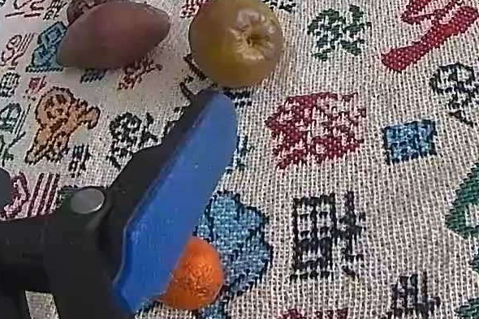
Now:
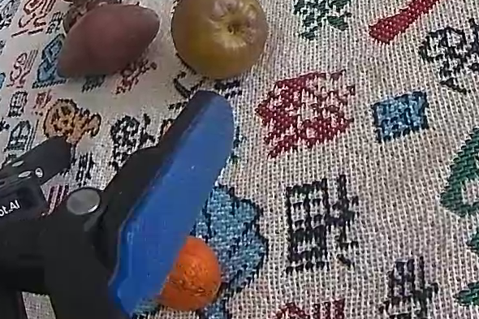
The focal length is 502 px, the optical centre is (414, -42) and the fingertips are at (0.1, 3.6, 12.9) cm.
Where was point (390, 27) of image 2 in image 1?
[402, 57]
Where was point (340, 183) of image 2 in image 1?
[348, 198]
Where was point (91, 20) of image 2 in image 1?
[101, 15]
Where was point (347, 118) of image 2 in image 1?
[357, 138]
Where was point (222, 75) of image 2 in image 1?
[233, 85]
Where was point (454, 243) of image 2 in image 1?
[456, 261]
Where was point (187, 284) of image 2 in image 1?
[192, 284]
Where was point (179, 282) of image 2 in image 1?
[185, 281]
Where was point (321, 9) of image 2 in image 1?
[335, 32]
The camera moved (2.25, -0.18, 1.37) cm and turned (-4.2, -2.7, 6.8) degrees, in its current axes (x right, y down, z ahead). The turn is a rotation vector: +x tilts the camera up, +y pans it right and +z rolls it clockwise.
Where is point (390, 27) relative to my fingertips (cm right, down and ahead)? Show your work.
Match in image 1: (402, 57)
Lens distortion: small
Corrected for the turn = (402, 57) rotated by (4.2, 2.7, -6.8) degrees = (435, 19)
Disparity in x = 435 - 390 = 45 px
Pixels from centre = 435 - 414 = 21 px
Depth = (focal length × move right - pixels from centre × move ahead) / disparity = (502 × 2.25 - 21 × 1.37) / 45 = (1129.5 - 28.77) / 45 = 1100.73 / 45 = 24.5 cm
Right of the camera = (x - centre x) × depth / focal length = (390 - 414) × 24.5 / 502 = -1.2 cm
Down from the camera = (y - centre y) × depth / focal length = (27 - (-42)) × 24.5 / 502 = 3.4 cm
Offset = (right, down, depth) - fingertips = (-1.2, 3.4, 24.5) - (0.1, 3.6, 12.9) = (-1.3, -0.2, 11.6) cm
If I closed now, would that point be between the fingertips? no
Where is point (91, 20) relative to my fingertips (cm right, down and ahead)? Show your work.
Match in image 1: (101, 15)
Lens distortion: too large to triangulate
Estimated depth ≈ 24.5 cm
Right of the camera ≈ -18.7 cm
Down from the camera ≈ 3.6 cm
Offset = (right, down, depth) - fingertips = (-18.7, 3.6, 24.5) - (0.1, 3.6, 12.9) = (-18.8, 0.0, 11.6) cm
If I closed now, would that point be between the fingertips? no
